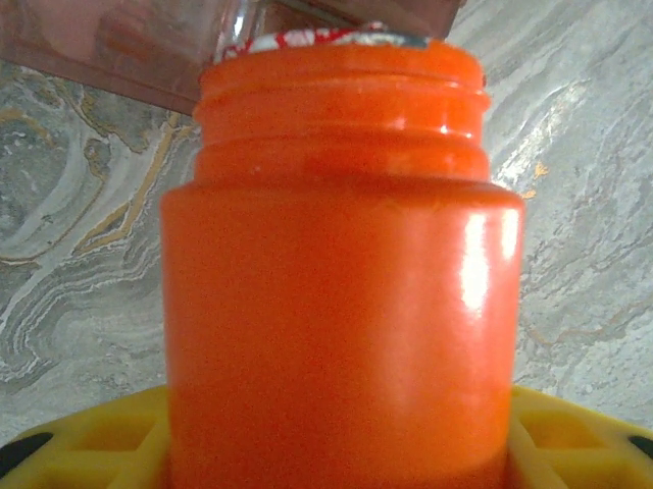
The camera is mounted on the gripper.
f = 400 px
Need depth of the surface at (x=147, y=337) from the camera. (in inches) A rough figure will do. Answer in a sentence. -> Measured from the camera, the surface at (x=147, y=337) is 5 in away.
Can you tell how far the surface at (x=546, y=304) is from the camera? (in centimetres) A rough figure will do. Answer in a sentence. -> The surface at (x=546, y=304) has a depth from the camera of 13 cm.
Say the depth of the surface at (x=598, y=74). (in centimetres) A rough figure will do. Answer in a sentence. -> The range from the camera to the surface at (x=598, y=74) is 11 cm.
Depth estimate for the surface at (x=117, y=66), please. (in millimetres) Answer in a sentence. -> Seen from the camera, the surface at (x=117, y=66) lies at a depth of 98 mm.
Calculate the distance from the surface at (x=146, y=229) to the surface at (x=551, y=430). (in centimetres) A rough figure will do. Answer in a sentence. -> The distance from the surface at (x=146, y=229) to the surface at (x=551, y=430) is 10 cm.
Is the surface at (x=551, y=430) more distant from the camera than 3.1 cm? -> yes
